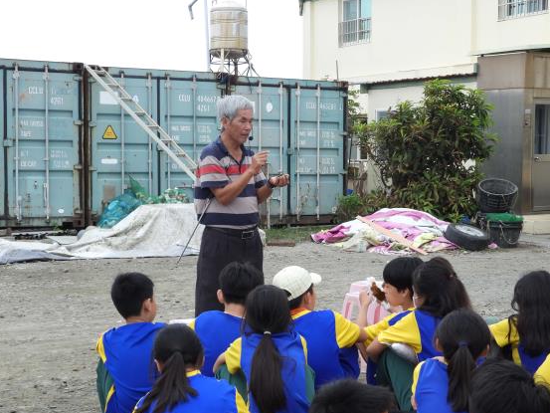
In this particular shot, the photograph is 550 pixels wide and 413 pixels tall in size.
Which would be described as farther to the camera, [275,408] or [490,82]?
[490,82]

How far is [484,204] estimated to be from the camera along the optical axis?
14075mm

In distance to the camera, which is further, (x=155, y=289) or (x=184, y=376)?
(x=155, y=289)

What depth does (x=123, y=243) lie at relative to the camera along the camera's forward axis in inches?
485

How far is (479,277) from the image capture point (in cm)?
1042

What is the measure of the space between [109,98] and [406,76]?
7887 millimetres

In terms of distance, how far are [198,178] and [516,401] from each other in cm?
313

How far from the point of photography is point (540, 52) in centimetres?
1508

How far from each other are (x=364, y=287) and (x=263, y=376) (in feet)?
8.21

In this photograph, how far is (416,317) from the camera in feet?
13.8

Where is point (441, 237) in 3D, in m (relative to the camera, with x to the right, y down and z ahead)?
(2.47, 0.46, 12.90)

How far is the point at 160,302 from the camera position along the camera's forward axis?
8.85m

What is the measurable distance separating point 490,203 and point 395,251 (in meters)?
2.30

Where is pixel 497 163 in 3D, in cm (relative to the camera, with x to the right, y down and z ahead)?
(399, -77, 1552)

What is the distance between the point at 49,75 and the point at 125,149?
1645 millimetres

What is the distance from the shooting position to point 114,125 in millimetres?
13962

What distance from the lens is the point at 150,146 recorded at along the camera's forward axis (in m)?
14.1

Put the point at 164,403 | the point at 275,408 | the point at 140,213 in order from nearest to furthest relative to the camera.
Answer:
the point at 164,403 → the point at 275,408 → the point at 140,213

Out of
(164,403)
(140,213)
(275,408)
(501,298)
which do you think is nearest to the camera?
(164,403)

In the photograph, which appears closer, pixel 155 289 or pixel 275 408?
pixel 275 408

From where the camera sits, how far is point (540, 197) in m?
15.3

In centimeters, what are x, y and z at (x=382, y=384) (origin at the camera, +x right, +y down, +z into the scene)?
(55, 91, 444)

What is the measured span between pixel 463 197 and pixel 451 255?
259 cm
